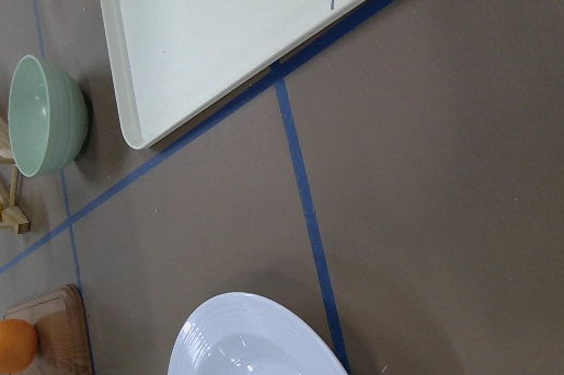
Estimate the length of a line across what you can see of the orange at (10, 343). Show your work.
Real size ≈ 7.1 cm
Opposite edges: (10, 319), (10, 372)
Size in the image = 372 − 319 = 53 px
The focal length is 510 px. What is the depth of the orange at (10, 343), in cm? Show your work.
Distance = focal length × real size ÷ size in the image = 510 × 7.1 ÷ 53 = 68.3 cm
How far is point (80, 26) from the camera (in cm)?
58.5
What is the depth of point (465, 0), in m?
0.259
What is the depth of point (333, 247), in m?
0.333
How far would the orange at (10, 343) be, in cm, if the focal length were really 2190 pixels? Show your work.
Distance = focal length × real size ÷ size in the image = 2190 × 7.1 ÷ 53 = 293.4 cm
